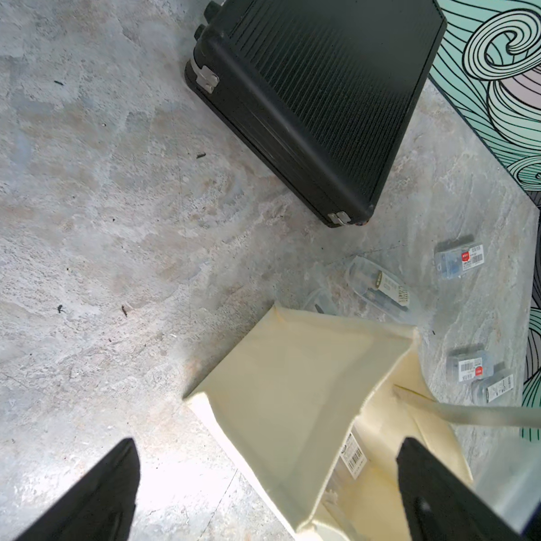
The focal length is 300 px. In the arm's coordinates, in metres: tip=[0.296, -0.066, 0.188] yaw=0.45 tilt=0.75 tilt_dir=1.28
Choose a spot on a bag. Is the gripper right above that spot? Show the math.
Bag: at (300, 384)
Going straight down, the gripper lands at: (149, 353)
Gap right in the image ≈ 0.077 m
Gap up in the image ≈ -0.013 m
Image right, in the arm's axes = (cos(yaw), sin(yaw)) = (cos(0.45), sin(0.45)) = (0.900, 0.435)
Image up, in the arm's axes = (-sin(yaw), cos(yaw)) = (-0.435, 0.900)
Move = gap right × image right + gap up × image up = 0.077 × (0.900, 0.435) + (-0.013) × (-0.435, 0.900) = (0.075, 0.022) m
New position = tip + move = (0.296, -0.066) + (0.075, 0.022) = (0.371, -0.044) m
Distance to move = √(0.075² + 0.022²) = 0.078 m
Lined up (within 0.02 m)? 0.078 ≥ 0.02, so no
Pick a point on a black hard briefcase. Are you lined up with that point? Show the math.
Black hard briefcase: at (313, 93)
Going straight down, the gripper lands at: (149, 353)
Gap right in the image ≈ 0.122 m
Gap up in the image ≈ 0.211 m
Image right, in the arm's axes = (cos(yaw), sin(yaw)) = (cos(0.45), sin(0.45)) = (0.900, 0.435)
Image up, in the arm's axes = (-sin(yaw), cos(yaw)) = (-0.435, 0.900)
Move = gap right × image right + gap up × image up = 0.122 × (0.900, 0.435) + 0.211 × (-0.435, 0.900) = (0.018, 0.243) m
New position = tip + move = (0.296, -0.066) + (0.018, 0.243) = (0.314, 0.177) m
Distance to move = √(0.018² + 0.243²) = 0.244 m
Lined up (within 0.02 m)? 0.244 ≥ 0.02, so no
